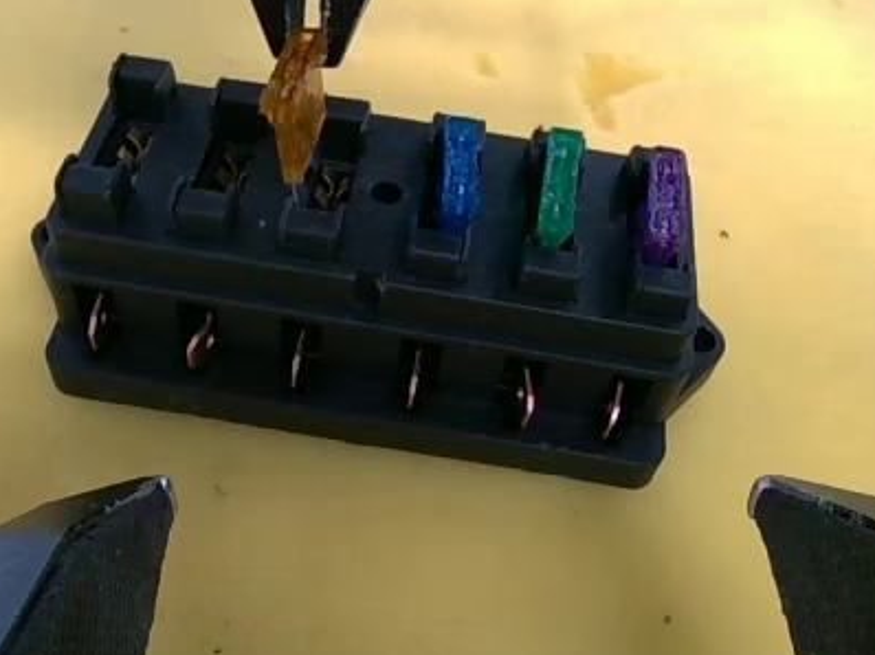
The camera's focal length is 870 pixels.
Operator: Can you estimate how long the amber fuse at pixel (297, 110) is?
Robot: 0.8 in
